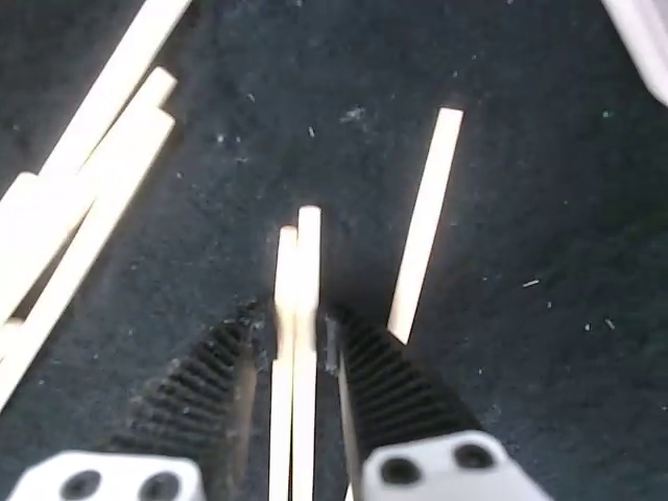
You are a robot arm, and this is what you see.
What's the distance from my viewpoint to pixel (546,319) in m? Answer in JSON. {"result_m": 0.118}
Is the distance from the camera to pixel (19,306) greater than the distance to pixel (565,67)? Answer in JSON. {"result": true}
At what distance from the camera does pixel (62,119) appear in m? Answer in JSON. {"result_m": 0.095}
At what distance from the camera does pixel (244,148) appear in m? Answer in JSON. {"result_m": 0.099}
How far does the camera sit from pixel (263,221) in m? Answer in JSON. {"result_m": 0.106}
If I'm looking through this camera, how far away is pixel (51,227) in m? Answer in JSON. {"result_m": 0.106}
